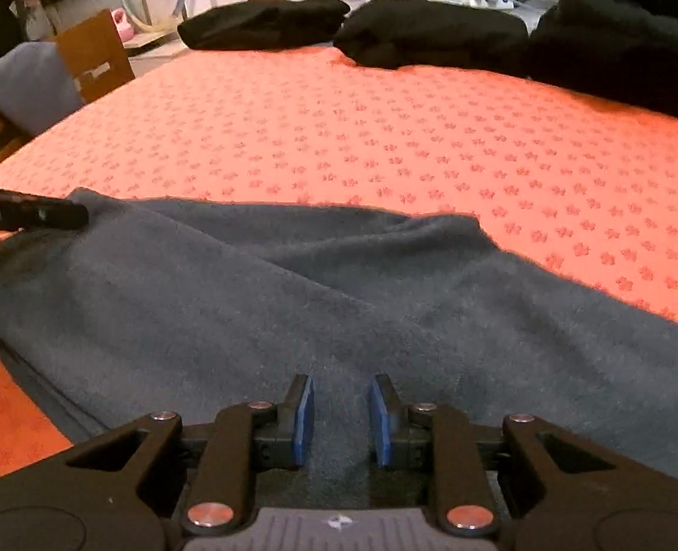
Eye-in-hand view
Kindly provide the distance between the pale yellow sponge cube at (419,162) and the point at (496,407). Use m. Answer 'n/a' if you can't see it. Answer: n/a
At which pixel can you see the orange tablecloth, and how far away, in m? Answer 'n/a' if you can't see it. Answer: (473,149), 0.350 m
